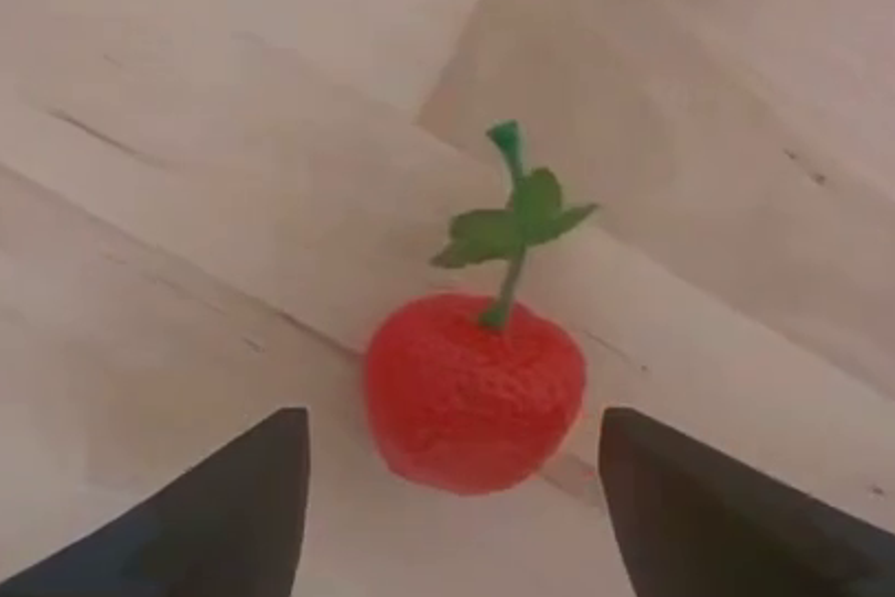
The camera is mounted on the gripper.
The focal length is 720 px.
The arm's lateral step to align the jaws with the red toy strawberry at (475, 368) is 0.3 centimeters right.
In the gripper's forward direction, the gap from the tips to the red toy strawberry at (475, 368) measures 1.8 centimeters.
